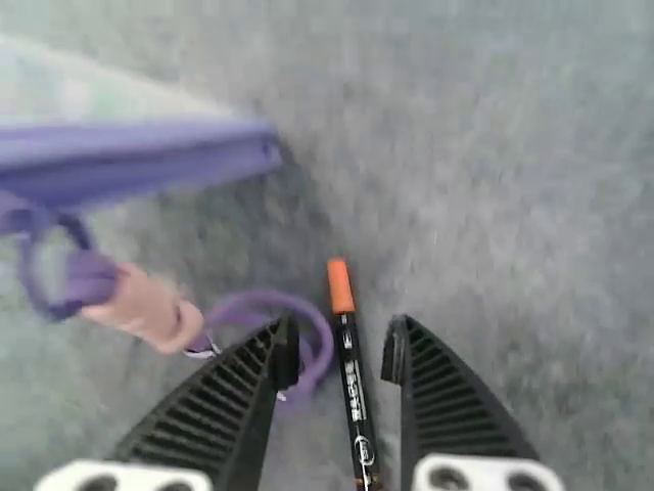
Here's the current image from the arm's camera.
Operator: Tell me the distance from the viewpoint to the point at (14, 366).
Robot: Its depth is about 9.0 inches.
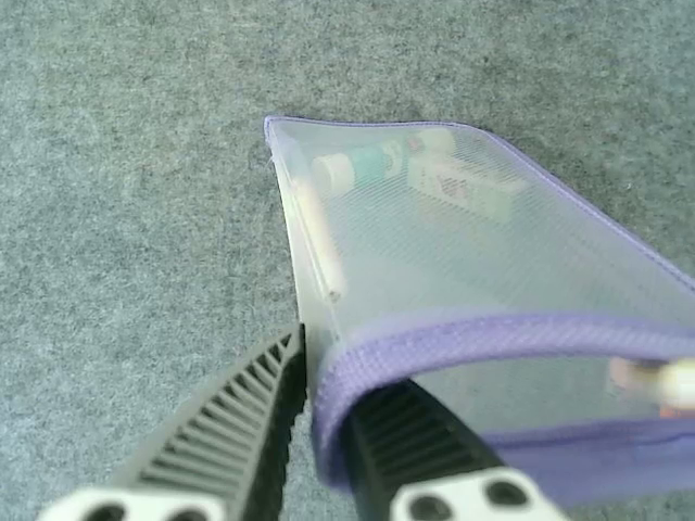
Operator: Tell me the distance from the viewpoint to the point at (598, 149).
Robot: Its depth is about 11.2 inches.
